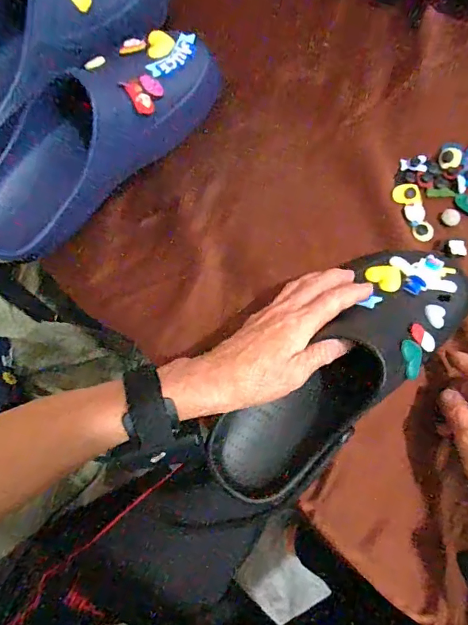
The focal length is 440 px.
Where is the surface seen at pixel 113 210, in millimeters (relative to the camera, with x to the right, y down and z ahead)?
(-122, -103, 467)

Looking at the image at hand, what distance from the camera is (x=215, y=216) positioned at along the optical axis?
47.9 centimetres

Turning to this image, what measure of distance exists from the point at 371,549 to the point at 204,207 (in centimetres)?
36.8

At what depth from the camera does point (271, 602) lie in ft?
2.794

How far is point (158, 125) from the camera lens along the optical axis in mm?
463

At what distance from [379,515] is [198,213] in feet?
1.129

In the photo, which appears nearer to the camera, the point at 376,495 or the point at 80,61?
the point at 376,495

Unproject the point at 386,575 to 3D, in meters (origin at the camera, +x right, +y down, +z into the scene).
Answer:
(0.131, 0.226, 0.361)

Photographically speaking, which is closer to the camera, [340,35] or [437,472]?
[437,472]

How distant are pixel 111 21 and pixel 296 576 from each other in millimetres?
946

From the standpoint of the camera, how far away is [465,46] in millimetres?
515

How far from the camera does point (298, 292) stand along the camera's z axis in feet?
1.184

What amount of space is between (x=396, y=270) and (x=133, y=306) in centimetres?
25.6

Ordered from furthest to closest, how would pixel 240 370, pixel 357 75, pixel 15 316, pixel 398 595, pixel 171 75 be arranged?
pixel 15 316 > pixel 357 75 > pixel 171 75 > pixel 398 595 > pixel 240 370

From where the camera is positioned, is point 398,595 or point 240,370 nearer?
point 240,370

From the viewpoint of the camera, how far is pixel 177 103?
46.0cm

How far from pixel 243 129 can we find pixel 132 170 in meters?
0.129

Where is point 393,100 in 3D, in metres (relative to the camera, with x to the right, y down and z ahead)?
(0.177, -0.233, 0.496)

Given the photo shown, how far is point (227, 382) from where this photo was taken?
0.314m

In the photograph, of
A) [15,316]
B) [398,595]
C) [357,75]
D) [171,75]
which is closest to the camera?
[398,595]

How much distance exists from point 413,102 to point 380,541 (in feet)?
1.492

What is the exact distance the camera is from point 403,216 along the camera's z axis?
44.8cm

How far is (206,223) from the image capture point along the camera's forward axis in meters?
0.477
